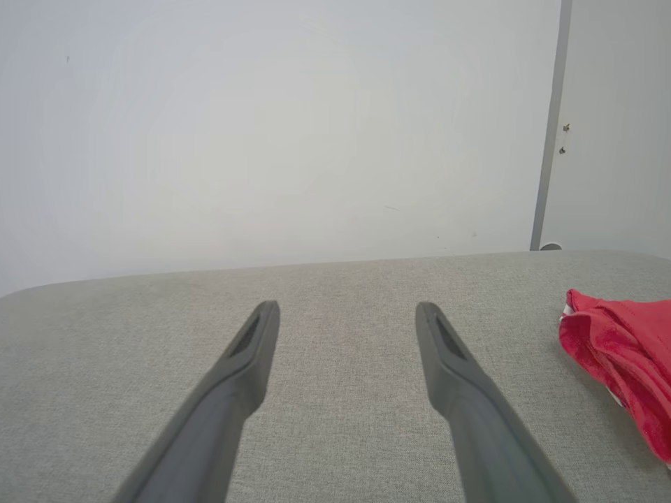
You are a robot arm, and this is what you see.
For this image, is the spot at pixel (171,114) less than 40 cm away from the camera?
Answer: No
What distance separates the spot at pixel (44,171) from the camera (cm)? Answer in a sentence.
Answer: The spot at pixel (44,171) is at a depth of 62.4 cm.
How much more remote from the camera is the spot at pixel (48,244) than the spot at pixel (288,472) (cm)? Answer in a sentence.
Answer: Relative to the camera, the spot at pixel (48,244) is deeper than the spot at pixel (288,472) by 46.6 cm.
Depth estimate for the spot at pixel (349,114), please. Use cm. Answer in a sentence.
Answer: From where the picture was taken, the spot at pixel (349,114) is about 55.7 cm away.
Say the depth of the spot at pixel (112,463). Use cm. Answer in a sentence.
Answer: The estimated depth of the spot at pixel (112,463) from the camera is 25.4 cm.
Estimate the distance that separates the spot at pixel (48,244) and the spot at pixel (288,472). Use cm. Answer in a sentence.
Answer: The 3D distance between the spot at pixel (48,244) and the spot at pixel (288,472) comes to 74.6 cm.
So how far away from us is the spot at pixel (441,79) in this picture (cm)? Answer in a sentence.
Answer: The distance between the camera and the spot at pixel (441,79) comes out to 51.8 cm.
